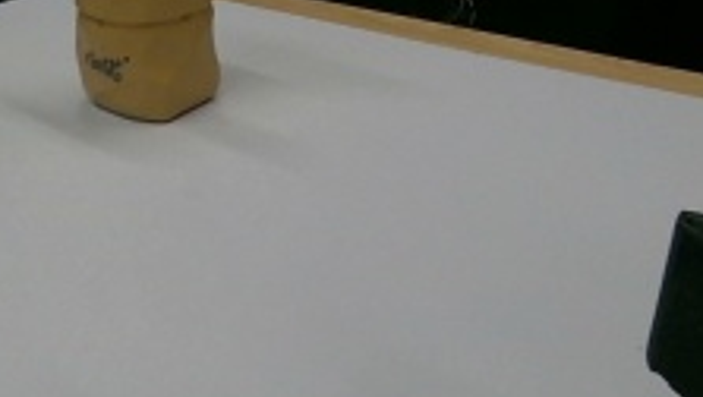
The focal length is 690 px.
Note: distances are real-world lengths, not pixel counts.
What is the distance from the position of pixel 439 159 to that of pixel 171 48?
6.00 inches

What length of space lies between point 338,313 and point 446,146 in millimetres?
140

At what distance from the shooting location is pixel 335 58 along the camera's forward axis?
0.458 m

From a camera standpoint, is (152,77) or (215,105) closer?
(152,77)

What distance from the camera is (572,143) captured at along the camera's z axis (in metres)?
0.364

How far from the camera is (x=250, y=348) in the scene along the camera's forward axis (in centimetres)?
23.3

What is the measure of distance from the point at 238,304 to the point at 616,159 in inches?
7.99

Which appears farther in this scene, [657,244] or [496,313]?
[657,244]

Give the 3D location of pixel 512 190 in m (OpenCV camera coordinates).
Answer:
(0.071, -0.004, 0.324)

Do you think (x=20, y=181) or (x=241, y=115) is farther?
(x=241, y=115)

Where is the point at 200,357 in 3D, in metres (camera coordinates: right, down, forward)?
(-0.052, 0.054, 0.228)

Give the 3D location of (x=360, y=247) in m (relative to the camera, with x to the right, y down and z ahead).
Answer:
(0.003, 0.020, 0.285)

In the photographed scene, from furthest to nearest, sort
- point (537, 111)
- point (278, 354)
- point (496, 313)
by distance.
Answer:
1. point (537, 111)
2. point (496, 313)
3. point (278, 354)

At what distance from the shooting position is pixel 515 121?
0.384 metres

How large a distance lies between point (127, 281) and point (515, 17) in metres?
1.804

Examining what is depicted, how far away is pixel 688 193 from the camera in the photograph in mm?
325

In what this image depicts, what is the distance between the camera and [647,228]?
30.1 cm

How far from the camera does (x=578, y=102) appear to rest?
1.328 feet

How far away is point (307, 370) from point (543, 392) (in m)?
0.074

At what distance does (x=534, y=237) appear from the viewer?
0.960ft

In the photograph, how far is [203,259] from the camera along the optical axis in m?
0.272

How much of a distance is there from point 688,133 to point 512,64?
0.116 m

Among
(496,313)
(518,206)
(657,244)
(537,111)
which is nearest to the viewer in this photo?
(496,313)
